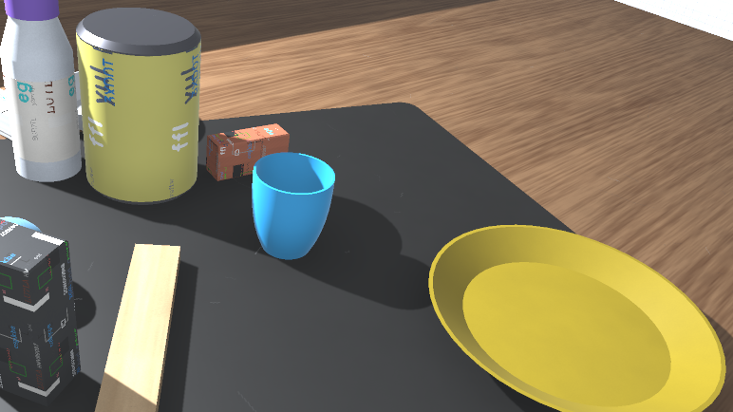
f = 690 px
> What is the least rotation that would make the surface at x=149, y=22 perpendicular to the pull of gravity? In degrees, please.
0 degrees
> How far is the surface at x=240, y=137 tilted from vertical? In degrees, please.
89 degrees
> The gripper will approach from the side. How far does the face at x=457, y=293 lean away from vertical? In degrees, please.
57 degrees
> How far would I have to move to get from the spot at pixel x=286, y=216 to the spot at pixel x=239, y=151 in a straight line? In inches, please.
4.3 inches
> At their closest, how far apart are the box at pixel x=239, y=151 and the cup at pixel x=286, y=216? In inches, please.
2.4 inches
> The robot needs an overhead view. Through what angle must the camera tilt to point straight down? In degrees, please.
58 degrees
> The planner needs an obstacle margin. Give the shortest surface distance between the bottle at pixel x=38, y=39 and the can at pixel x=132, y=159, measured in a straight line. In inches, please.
0.3 inches
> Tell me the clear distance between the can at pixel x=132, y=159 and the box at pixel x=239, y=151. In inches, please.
0.4 inches
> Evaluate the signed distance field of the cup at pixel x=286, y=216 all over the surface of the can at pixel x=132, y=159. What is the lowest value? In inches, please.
2.3 inches
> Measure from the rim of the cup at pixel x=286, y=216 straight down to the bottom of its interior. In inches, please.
1.8 inches
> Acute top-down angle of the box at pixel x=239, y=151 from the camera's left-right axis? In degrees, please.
37 degrees
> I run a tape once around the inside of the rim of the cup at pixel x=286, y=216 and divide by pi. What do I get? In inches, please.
1.8 inches
